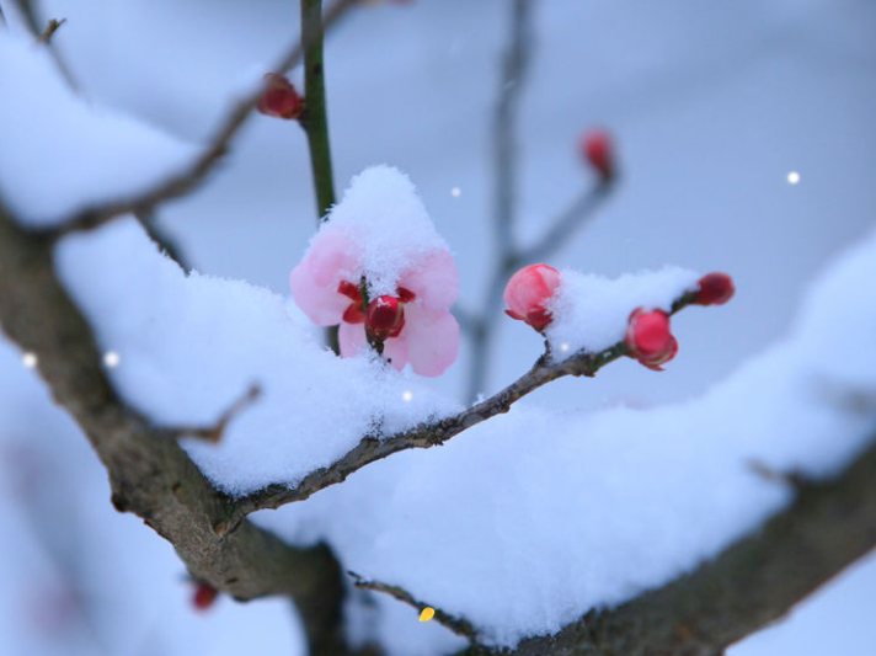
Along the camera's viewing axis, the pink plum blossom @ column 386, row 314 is 4.9 inches out.
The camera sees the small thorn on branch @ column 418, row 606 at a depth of 5.5 inches.
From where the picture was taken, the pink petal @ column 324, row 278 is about 5.3 inches away.
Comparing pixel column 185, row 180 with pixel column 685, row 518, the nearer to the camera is pixel column 185, row 180.
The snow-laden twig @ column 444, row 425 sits 4.8 inches from the camera.
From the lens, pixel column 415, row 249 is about 5.2 inches away.
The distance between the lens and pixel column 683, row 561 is 5.0 inches.
